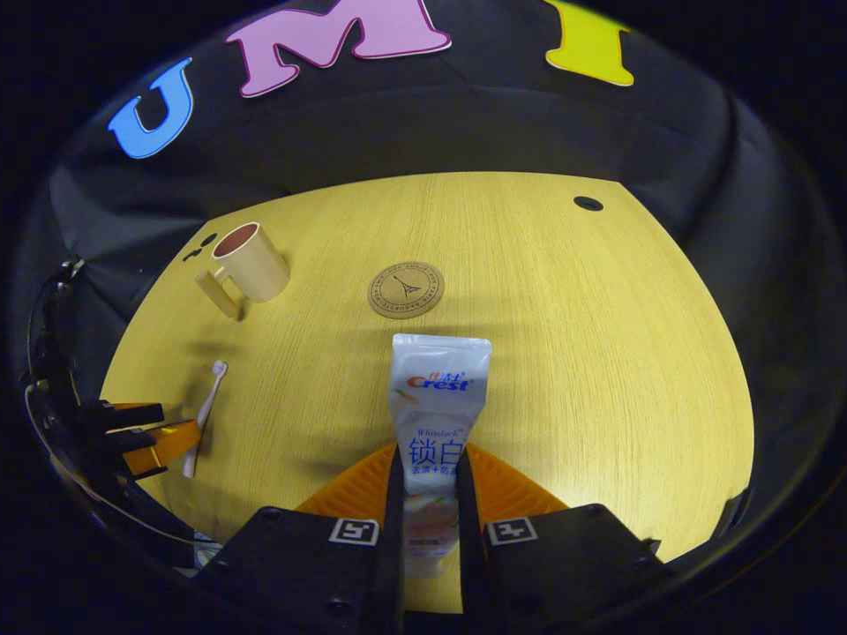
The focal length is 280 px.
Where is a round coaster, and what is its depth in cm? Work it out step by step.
Pixel: (404, 292)
Edge pixels: (369, 290), (443, 290)
Size in pixels = 443 - 369 = 74 px
Physical size ~ 8.7 cm
Depth = focal length * physical size / size in pixels = 280 * 8.7 / 74 = 32.9 cm
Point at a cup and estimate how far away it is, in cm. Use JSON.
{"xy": [251, 263], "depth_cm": 29.6}
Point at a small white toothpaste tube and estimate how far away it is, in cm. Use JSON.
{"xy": [428, 437], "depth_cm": 11.8}
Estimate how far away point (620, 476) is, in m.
0.167
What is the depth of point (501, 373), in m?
0.245
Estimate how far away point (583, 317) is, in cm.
26.8
